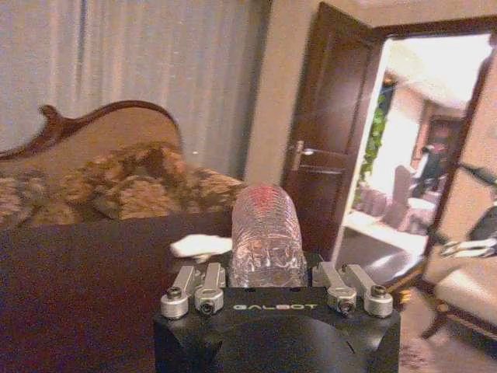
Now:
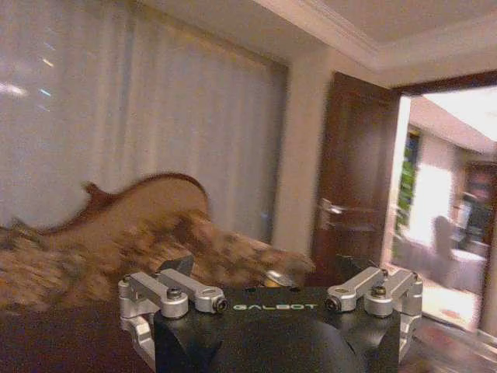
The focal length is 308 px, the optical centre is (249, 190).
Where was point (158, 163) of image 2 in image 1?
[123, 90]
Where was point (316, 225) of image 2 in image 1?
[288, 166]
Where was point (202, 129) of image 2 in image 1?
[173, 56]
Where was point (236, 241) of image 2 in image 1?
[210, 178]
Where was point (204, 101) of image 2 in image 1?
[176, 23]
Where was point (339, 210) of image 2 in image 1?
[312, 153]
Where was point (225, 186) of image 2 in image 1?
[196, 121]
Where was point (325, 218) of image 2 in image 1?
[298, 160]
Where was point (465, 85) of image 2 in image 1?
[449, 32]
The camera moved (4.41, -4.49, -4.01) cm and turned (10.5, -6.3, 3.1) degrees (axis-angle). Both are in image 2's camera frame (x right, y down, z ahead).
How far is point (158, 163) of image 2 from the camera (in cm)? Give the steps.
Same point in image 1: (123, 90)
Lens distortion: small
With the camera's turn undone = (123, 90) rotated by (-10.5, 6.3, -3.1) degrees = (162, 158)
Shift in y = 158 - 163 = -5 px, too small to triangulate
Depth by eye ≈ 264.9 cm
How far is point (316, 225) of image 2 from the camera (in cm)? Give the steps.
Same point in image 1: (288, 166)
Lens distortion: small
With the camera's turn undone = (288, 166) rotated by (-10.5, 6.3, -3.1) degrees = (323, 220)
Shift in x = 323 - 316 = 7 px, too small to triangulate
Depth by eye ≈ 251.4 cm
